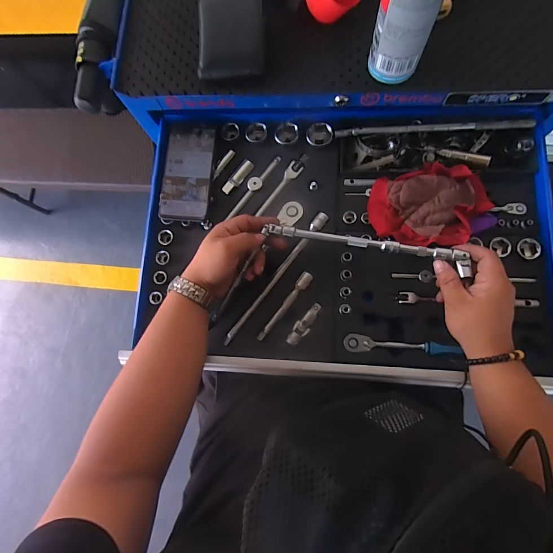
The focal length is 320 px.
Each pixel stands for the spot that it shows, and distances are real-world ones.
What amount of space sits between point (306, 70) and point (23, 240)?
150.9 centimetres

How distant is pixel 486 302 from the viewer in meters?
0.36

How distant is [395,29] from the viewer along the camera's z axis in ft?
1.16

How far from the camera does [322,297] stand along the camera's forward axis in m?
0.46

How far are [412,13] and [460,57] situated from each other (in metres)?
0.14

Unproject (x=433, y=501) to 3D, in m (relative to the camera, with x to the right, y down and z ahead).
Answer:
(0.082, 0.119, 0.166)

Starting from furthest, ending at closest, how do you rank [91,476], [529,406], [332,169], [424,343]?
[332,169] → [424,343] → [529,406] → [91,476]

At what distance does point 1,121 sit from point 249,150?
1155 millimetres

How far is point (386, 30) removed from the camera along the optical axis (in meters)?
0.36

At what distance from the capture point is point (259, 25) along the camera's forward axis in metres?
0.42

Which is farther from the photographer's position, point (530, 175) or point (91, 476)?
point (530, 175)

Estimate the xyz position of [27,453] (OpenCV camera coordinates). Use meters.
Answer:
(-1.099, 0.780, 1.390)

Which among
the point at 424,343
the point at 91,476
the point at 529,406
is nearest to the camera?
the point at 91,476

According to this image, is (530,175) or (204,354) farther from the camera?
(530,175)

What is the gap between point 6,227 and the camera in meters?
1.45

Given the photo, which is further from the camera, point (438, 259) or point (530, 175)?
point (530, 175)

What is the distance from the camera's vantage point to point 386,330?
44.6 cm

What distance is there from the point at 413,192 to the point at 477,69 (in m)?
0.17

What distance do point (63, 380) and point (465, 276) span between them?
1588 mm

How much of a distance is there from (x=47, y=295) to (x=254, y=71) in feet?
4.90

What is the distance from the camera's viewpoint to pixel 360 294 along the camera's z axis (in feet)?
1.51

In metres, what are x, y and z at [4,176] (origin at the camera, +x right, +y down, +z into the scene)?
(-0.971, -0.356, 1.126)

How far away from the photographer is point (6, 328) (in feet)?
4.78
